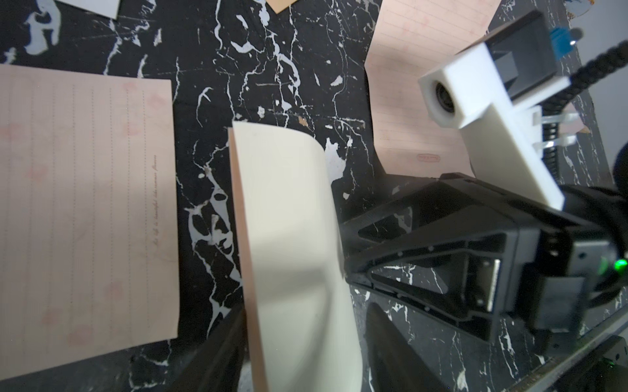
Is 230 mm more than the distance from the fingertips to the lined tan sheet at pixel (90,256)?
Yes
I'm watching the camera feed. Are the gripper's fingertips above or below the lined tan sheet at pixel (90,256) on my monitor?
Below
